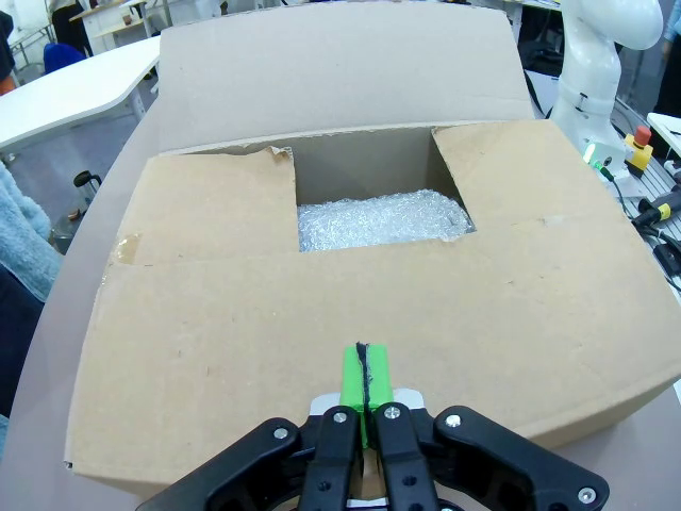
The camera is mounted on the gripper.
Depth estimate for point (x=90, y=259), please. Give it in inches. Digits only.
14.2
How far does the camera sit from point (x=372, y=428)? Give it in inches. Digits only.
4.1
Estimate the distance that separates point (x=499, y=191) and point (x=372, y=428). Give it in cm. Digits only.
19.7
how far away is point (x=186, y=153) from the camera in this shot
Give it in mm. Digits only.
296
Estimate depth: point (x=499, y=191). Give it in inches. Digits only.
9.6
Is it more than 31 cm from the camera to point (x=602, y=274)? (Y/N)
N.
